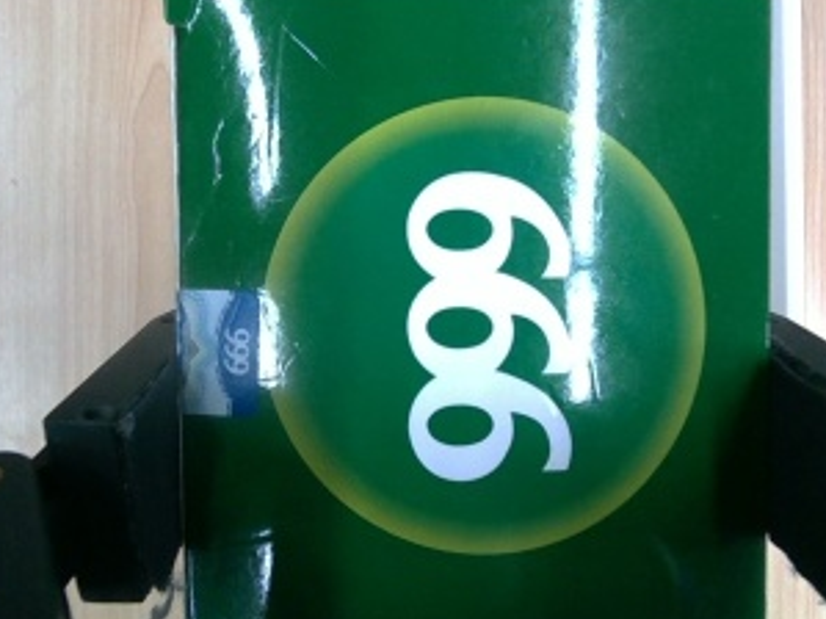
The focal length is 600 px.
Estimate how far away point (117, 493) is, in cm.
6.5
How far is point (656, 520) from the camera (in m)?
0.079
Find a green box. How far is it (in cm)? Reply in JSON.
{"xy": [473, 142], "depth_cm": 7.5}
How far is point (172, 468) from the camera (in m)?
0.075
